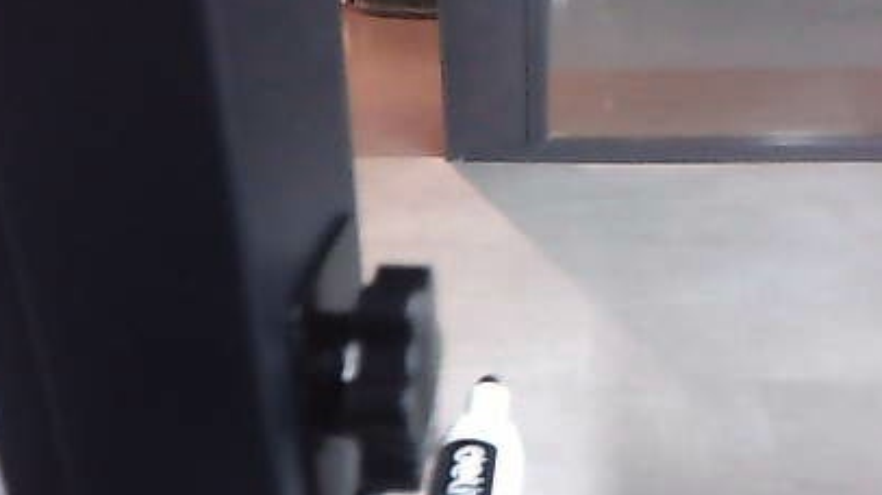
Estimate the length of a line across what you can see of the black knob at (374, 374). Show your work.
Actual size ≈ 2.2 cm
Edges: (374, 276), (374, 491)
Size in pixels = 491 - 276 = 215 px
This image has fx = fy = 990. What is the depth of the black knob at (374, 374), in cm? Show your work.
Depth = focal length · actual size / size in pixels = 990 · 2.2 / 215 = 10.1 cm
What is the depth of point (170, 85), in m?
0.076
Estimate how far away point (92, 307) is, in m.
0.085
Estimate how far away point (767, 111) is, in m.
2.447
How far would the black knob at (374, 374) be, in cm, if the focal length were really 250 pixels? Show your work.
Depth = focal length · actual size / size in pixels = 250 · 2.2 / 215 = 2.6 cm
